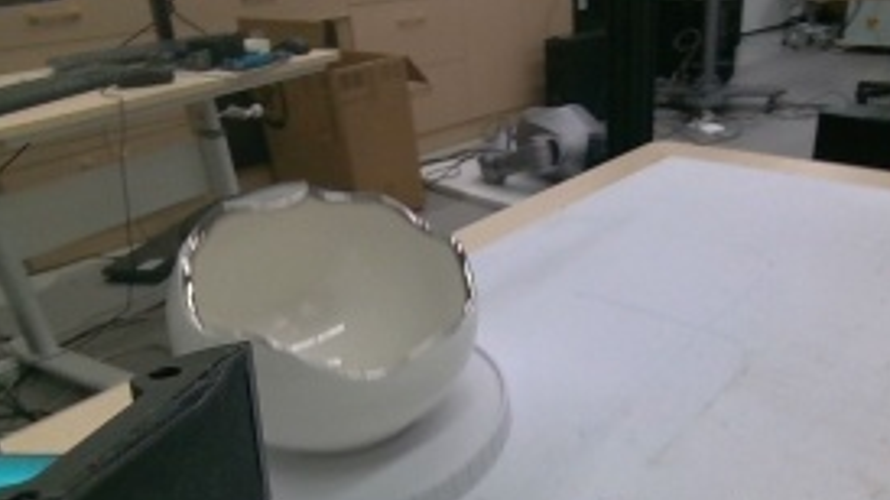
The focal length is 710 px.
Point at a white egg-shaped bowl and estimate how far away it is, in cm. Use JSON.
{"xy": [319, 277], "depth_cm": 35.3}
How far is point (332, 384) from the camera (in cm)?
27.3
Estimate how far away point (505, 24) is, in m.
3.221
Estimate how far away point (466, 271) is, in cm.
33.1
